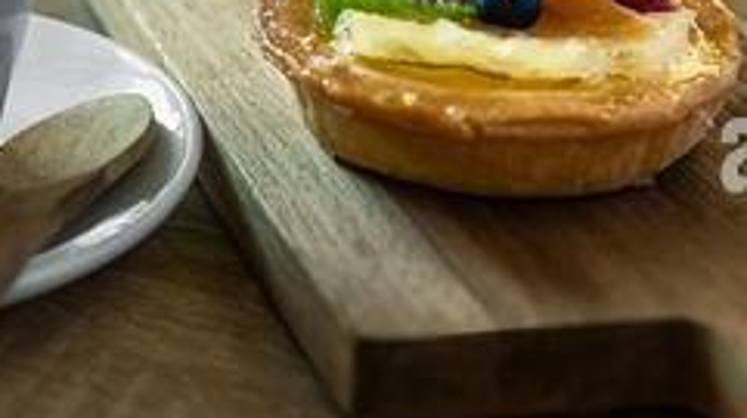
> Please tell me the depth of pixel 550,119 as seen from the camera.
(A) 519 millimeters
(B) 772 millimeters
(A) 519 millimeters
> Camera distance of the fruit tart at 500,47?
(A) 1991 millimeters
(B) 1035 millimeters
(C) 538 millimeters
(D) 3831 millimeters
(C) 538 millimeters
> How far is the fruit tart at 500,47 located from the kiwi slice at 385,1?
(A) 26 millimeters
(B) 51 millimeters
(A) 26 millimeters
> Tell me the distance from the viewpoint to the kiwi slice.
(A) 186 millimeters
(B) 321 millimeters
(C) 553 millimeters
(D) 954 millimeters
(C) 553 millimeters
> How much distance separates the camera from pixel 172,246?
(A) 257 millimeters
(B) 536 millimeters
(B) 536 millimeters
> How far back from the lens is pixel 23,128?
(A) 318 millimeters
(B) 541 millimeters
(B) 541 millimeters
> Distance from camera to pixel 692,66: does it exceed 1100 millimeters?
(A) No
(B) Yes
(A) No
